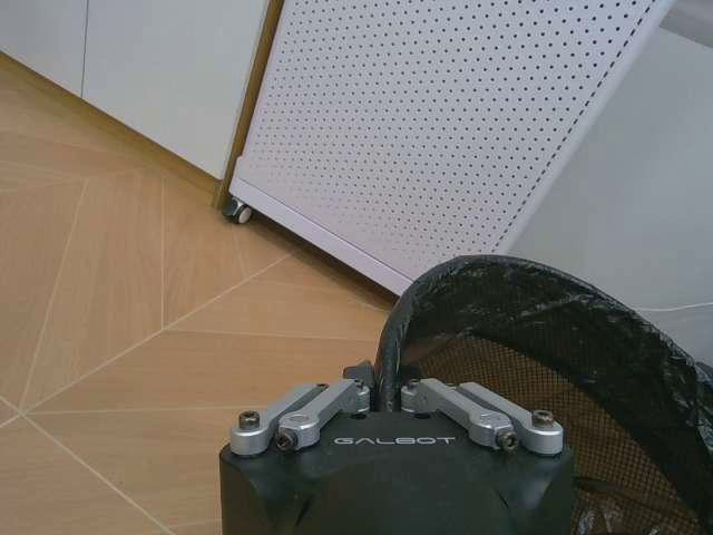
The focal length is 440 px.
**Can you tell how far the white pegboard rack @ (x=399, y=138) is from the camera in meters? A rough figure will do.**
roughly 0.75 metres

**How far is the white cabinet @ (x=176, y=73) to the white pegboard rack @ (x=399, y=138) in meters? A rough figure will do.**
roughly 0.47 metres

